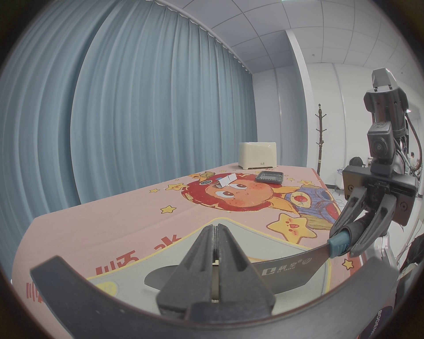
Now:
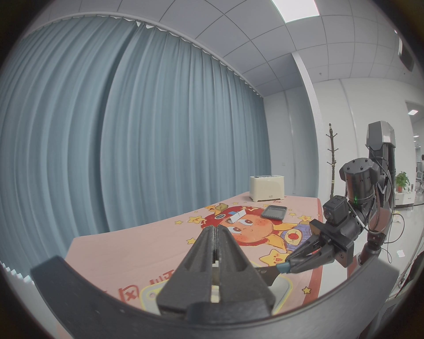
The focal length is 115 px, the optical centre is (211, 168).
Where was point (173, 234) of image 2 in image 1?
[144, 203]
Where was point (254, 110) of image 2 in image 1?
[242, 85]
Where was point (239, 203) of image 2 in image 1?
[227, 171]
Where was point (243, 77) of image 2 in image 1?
[232, 51]
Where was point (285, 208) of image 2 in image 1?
[281, 174]
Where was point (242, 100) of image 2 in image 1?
[230, 73]
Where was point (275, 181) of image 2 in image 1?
[267, 147]
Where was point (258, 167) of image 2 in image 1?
hidden
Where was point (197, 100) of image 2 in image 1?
[181, 67]
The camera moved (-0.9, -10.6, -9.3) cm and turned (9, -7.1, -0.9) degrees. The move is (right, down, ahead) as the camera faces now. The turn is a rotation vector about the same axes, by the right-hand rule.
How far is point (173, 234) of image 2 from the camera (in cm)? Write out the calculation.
Same point in image 1: (144, 203)
Lens distortion: too large to triangulate
Depth ~ 37.6 cm
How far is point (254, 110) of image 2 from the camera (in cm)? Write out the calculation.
Same point in image 1: (242, 85)
Lens distortion: too large to triangulate
Depth ~ 231.8 cm
